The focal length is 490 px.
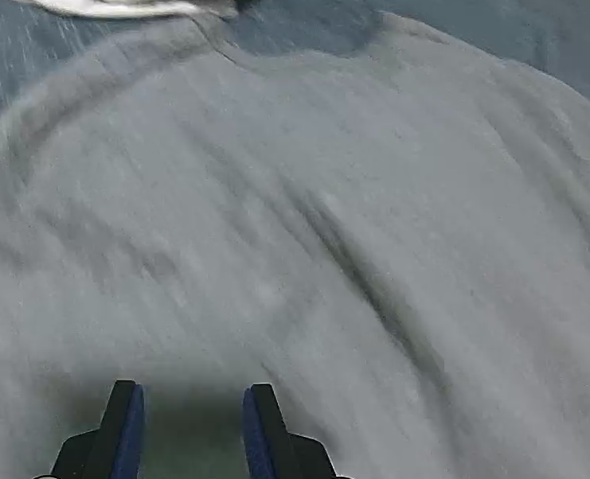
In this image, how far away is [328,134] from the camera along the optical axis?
287 mm

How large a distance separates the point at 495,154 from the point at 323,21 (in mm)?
164

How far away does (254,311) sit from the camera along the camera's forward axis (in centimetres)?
20.9

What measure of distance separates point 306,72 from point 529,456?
0.894ft

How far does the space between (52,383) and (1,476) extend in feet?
0.138

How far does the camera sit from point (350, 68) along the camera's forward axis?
0.329 meters

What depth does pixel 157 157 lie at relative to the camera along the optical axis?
0.755ft

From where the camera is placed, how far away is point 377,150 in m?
0.295

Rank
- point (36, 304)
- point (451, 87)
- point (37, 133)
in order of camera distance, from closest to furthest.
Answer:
1. point (36, 304)
2. point (37, 133)
3. point (451, 87)

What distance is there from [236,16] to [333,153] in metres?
0.132

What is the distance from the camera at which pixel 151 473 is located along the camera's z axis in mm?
160

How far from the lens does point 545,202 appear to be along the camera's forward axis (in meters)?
0.336

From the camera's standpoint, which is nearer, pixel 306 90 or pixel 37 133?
pixel 37 133

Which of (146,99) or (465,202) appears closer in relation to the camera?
(146,99)

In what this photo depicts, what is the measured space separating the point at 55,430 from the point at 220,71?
0.220 meters

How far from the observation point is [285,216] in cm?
24.0

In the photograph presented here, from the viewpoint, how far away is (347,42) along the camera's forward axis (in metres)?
0.347

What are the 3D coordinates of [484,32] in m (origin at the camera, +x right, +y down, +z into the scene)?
(0.211, -0.218, 0.461)

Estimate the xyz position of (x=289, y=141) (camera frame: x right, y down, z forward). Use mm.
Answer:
(-2, -55, 270)

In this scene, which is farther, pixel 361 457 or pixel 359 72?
pixel 359 72

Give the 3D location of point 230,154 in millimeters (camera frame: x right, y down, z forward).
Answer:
(-33, -44, 248)

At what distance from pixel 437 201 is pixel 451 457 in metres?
0.150

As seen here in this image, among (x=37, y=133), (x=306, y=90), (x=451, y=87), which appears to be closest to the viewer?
(x=37, y=133)
